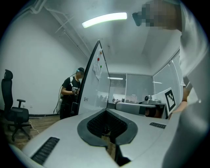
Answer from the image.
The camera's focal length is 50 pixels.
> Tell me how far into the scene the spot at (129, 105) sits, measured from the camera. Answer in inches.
Around 4.3 inches.
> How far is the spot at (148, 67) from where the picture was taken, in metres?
Estimated at 1.872 metres.
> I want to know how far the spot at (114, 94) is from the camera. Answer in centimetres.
The camera is 204.0 centimetres from the spot at (114, 94).
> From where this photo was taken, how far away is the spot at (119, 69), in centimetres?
225.9 centimetres.
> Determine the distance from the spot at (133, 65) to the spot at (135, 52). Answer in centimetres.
The distance is about 86.5 centimetres.
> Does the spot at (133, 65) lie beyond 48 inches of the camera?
Yes
